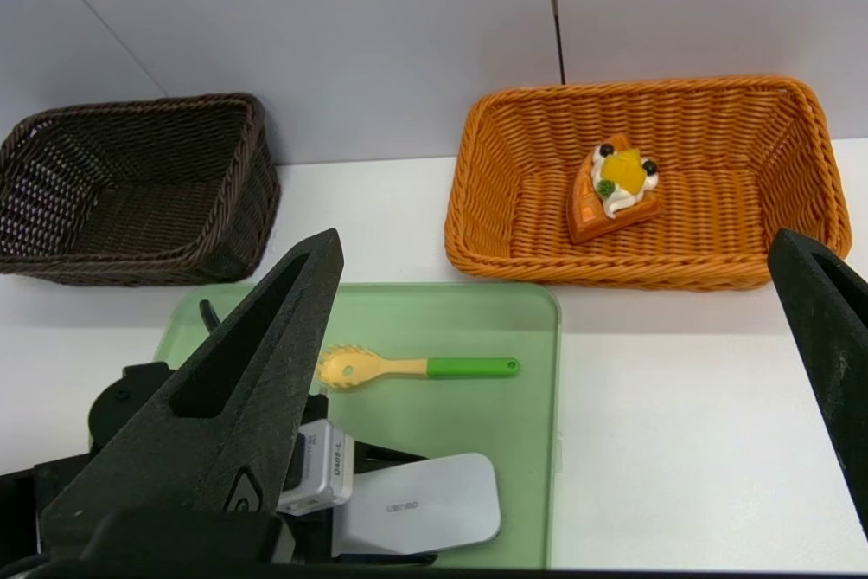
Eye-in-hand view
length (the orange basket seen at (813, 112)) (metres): 0.299
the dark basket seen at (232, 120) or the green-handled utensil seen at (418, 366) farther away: dark basket
